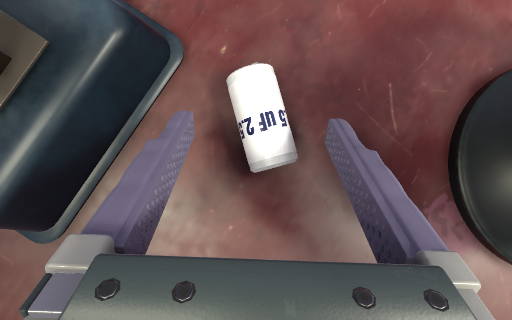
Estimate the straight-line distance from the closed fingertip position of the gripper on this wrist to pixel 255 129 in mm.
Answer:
4

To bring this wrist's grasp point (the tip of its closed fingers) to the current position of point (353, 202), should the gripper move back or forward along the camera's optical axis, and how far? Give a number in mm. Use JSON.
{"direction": "back", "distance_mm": 46}

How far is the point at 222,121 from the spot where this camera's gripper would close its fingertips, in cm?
4.5

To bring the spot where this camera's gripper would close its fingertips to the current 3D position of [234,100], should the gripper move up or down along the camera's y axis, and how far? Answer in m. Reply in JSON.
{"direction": "up", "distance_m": 0.019}

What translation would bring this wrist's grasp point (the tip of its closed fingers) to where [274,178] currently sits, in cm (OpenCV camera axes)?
(1.1, 3.4, 3.3)

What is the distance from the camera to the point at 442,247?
0.269 feet

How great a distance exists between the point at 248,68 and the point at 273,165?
0.062m

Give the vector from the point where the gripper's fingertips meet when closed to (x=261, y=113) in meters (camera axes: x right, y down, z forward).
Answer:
(0.000, -0.009, 0.002)

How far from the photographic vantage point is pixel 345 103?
204 mm

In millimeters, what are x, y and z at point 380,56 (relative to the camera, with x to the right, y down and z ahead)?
(94, -78, 207)

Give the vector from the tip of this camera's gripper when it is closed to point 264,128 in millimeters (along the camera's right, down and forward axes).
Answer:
(2, 0, 1)

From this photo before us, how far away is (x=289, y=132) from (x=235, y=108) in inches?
1.52

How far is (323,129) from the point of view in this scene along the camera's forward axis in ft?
0.666

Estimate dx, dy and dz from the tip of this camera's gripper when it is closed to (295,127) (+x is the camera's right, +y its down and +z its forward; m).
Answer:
(0.026, -0.004, 0.035)

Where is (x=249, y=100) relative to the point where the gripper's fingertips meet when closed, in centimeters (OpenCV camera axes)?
(-0.7, -1.7, 0.3)

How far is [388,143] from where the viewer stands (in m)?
0.204

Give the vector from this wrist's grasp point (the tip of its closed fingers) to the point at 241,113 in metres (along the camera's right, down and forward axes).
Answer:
(-0.012, -0.010, 0.007)

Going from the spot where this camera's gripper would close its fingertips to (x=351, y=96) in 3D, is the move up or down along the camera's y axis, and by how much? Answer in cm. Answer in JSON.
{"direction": "up", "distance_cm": 2.8}

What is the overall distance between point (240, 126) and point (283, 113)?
0.095 ft

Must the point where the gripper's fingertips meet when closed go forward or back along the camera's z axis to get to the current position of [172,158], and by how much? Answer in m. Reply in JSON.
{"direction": "back", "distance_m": 0.045}
